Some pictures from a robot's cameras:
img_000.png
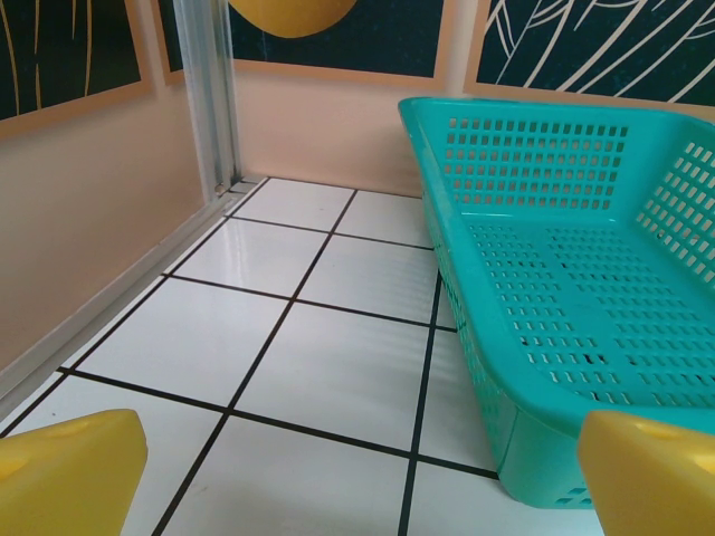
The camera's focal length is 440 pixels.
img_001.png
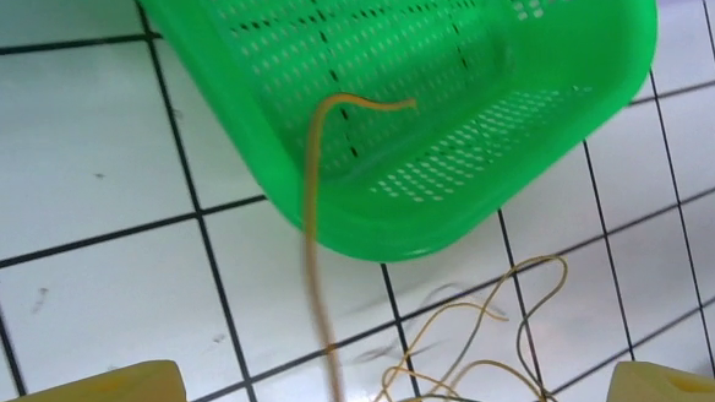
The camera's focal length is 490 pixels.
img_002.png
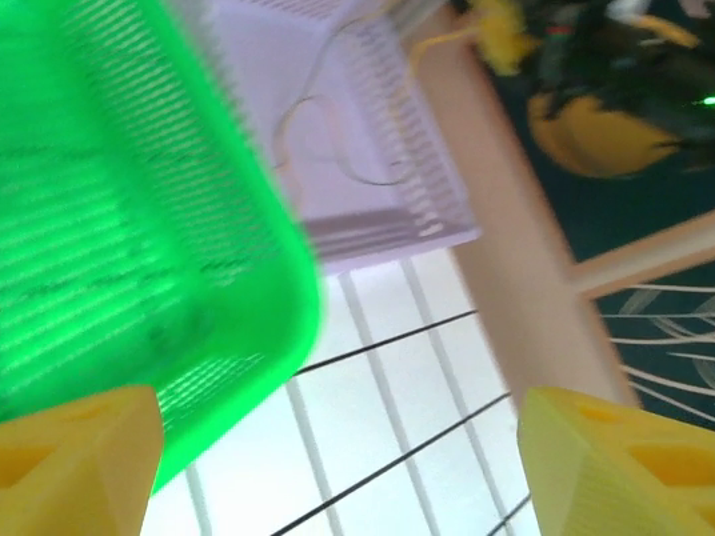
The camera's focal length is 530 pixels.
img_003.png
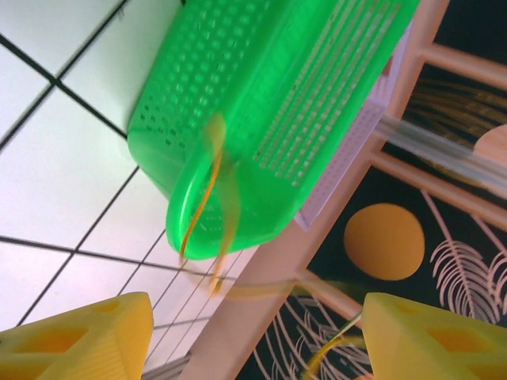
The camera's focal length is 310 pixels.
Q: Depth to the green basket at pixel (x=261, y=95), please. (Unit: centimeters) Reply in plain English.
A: That's 36.6 centimetres.
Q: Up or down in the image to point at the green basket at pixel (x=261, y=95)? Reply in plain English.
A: Needs to go up.
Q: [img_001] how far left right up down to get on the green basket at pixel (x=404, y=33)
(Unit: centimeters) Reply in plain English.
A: 0.7 centimetres right and 3.2 centimetres up.
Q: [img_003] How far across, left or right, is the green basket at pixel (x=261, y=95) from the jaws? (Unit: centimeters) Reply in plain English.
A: Around 0.7 centimetres right.
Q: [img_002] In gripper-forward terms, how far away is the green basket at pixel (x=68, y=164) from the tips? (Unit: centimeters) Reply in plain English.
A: Estimated 28.5 centimetres.
